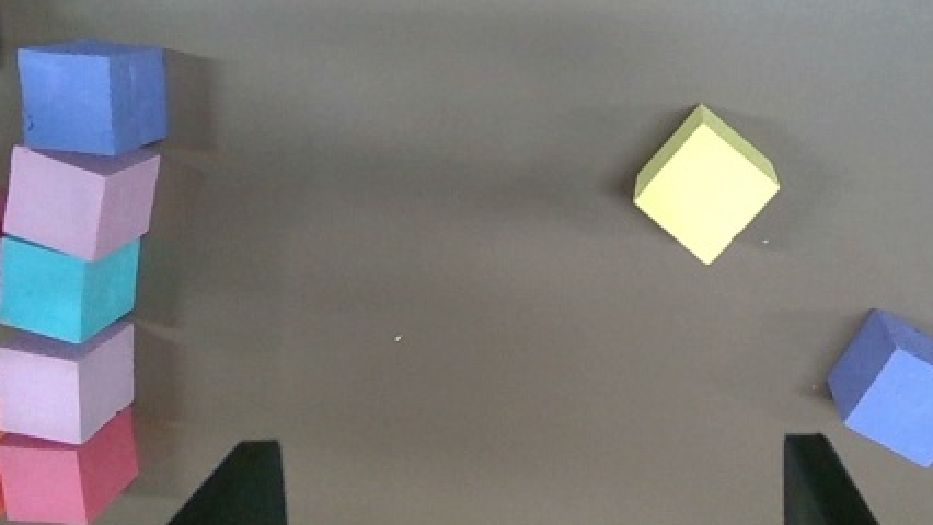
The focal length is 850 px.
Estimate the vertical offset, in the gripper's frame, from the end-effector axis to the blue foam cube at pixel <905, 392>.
128 mm down

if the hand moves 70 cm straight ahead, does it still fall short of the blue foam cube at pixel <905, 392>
no

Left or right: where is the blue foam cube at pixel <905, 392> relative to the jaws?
right

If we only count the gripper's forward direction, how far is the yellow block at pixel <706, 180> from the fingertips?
approximately 318 mm

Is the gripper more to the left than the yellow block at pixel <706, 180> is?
yes

